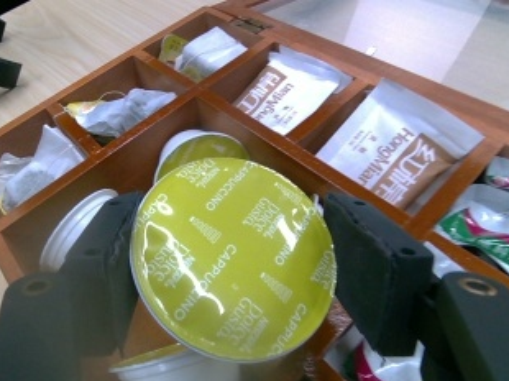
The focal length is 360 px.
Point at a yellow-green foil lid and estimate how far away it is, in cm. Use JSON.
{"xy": [233, 265], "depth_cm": 8.3}
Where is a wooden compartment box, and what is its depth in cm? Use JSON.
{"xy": [117, 168], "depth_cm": 18.8}
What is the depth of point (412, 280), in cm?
7.0
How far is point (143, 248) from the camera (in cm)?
8.4
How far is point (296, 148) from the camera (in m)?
0.16
